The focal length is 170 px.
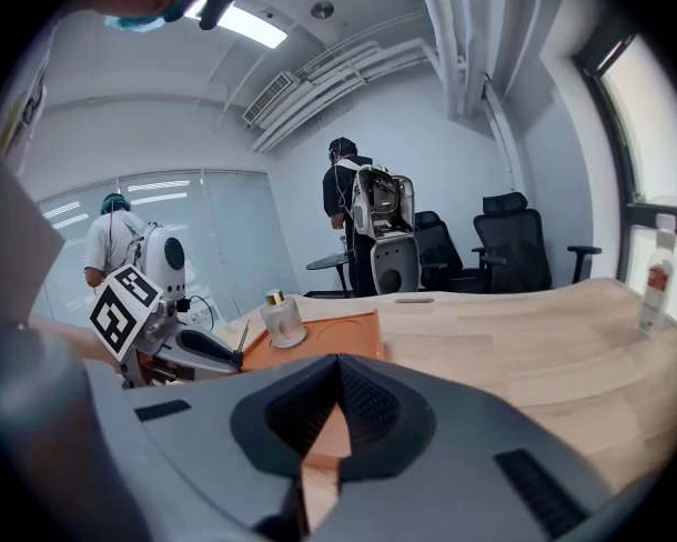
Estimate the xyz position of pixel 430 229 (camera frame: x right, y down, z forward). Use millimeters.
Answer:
(868, -395, 1453)

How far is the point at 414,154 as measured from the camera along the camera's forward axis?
150.9 cm

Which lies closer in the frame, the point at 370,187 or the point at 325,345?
the point at 325,345

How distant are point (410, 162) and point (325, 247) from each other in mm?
1531

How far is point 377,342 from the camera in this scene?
0.223 meters

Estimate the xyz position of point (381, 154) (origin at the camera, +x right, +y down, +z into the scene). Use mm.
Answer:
(497, -1345, 1687)

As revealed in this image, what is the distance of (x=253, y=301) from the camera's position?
213.8 cm

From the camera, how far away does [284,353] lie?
26.1cm

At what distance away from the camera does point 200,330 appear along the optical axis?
0.196 metres

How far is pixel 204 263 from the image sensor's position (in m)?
1.659

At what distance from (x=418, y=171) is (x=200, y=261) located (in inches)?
104.13

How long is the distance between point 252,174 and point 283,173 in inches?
20.03

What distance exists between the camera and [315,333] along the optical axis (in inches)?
11.89

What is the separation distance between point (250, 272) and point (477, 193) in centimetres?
283.3

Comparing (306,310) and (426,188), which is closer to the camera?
(306,310)

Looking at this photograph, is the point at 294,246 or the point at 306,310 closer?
the point at 306,310

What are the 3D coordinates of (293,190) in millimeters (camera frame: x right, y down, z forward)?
(-701, -1262, 2426)

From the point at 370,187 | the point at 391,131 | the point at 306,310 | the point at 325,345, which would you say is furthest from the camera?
the point at 391,131

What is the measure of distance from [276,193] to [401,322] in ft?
9.078

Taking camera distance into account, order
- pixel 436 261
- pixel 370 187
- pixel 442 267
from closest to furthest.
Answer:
1. pixel 370 187
2. pixel 442 267
3. pixel 436 261

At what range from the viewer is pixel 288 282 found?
265.1cm

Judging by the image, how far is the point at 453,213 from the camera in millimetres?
1494

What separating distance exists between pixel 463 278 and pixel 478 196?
0.916 metres
